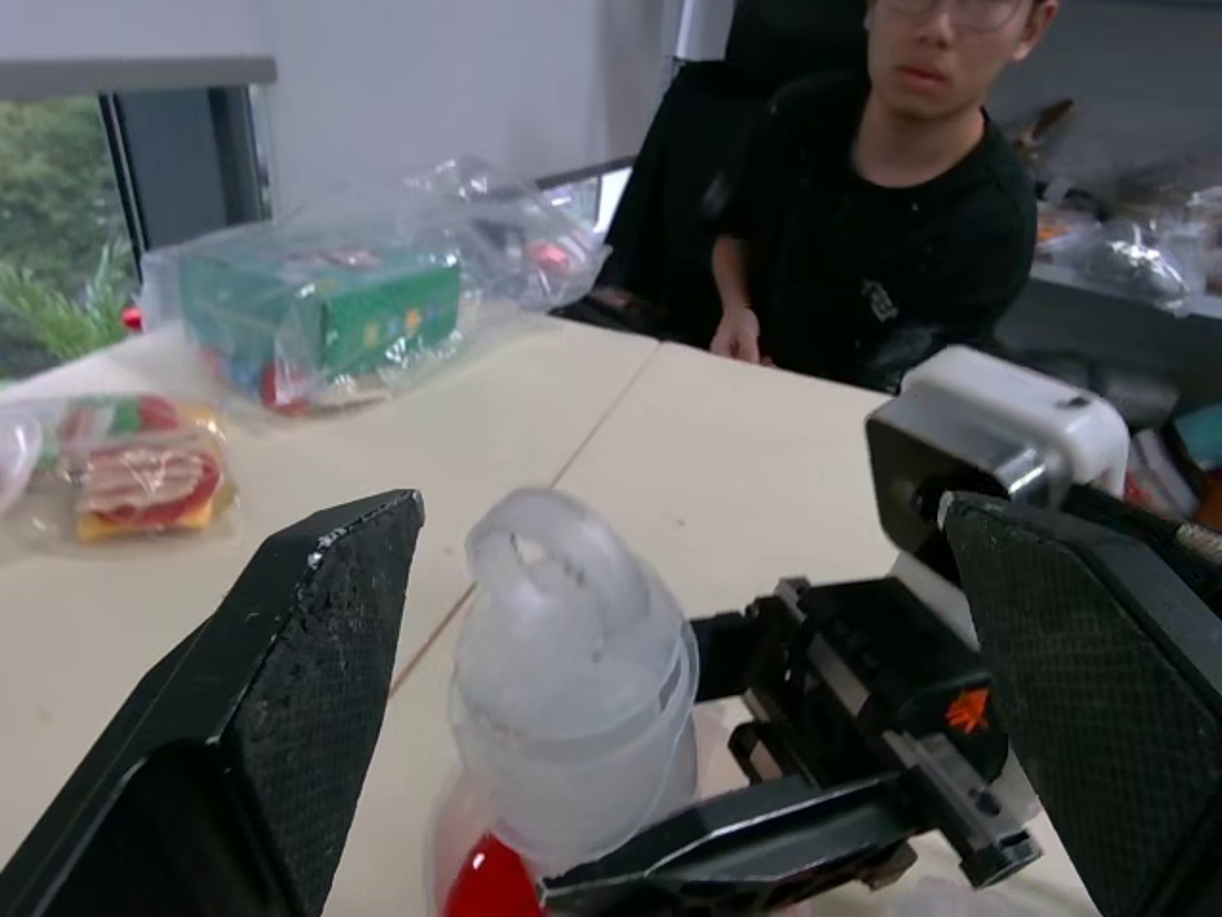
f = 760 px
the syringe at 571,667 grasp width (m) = 0.05
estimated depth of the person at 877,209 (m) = 0.89
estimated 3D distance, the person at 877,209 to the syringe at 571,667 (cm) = 90
